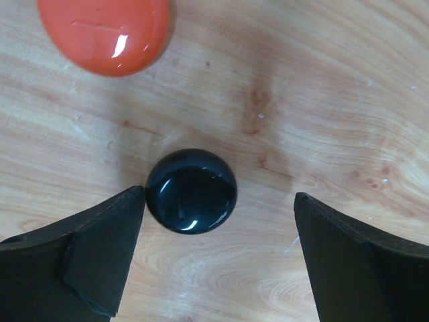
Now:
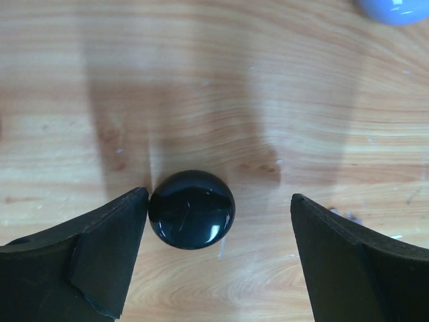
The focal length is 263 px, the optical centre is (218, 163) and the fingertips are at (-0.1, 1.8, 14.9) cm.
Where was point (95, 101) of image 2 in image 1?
[268, 59]
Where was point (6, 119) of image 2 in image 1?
[176, 40]
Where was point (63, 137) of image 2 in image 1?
[219, 81]
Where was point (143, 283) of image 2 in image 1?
[200, 256]
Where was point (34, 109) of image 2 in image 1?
[208, 41]
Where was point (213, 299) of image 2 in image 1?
[255, 293]
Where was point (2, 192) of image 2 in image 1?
[126, 113]
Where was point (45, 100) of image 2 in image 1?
[224, 38]
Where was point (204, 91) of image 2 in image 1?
[365, 91]
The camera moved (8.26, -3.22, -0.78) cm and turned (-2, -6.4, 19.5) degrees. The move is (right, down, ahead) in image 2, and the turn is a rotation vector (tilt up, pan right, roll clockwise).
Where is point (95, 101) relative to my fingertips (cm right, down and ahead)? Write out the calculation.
Same point in image 1: (268, 59)
Lens distortion: small
Corrected for the turn = (268, 59) rotated by (2, 6.4, -19.5) degrees = (259, 30)
Disparity in x = 259 - 95 = 164 px
Pixels from centre = 259 - 218 = 41 px
Depth = (focal length * move right - pixels from centre * move ahead) / disparity = (263 * 8.26 - 41 * (-0.78)) / 164 = (2172.38 - (-31.98)) / 164 = 2204.36 / 164 = 13.4 cm
Right of the camera = (x - centre x) * depth / focal length = (95 - 218) * 13.4 / 263 = -6.3 cm
Down from the camera = (y - centre y) * depth / focal length = (101 - 163) * 13.4 / 263 = -3.2 cm
Offset = (right, down, depth) - fingertips = (-6.3, -3.2, 13.4) - (-0.1, 1.8, 14.9) = (-6.2, -5.0, -1.5) cm
Is that point where the fingertips would close? no
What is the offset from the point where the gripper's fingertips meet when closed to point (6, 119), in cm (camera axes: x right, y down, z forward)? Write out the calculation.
Same point in image 1: (176, 40)
Lens distortion: small
Corrected for the turn = (176, 40) rotated by (2, 6.4, -19.5) degrees = (165, 48)
Disparity in x = 165 - 6 = 159 px
Pixels from centre = 165 - 218 = -53 px
Depth = (focal length * move right - pixels from centre * move ahead) / disparity = (263 * 8.26 - (-53) * (-0.78)) / 159 = (2172.38 - 41.34) / 159 = 2131.04 / 159 = 13.4 cm
Right of the camera ≈ -11.0 cm
Down from the camera ≈ -2.3 cm
Offset = (right, down, depth) - fingertips = (-11.0, -2.3, 13.4) - (-0.1, 1.8, 14.9) = (-10.9, -4.1, -1.5) cm
Is that point where the fingertips would close? no
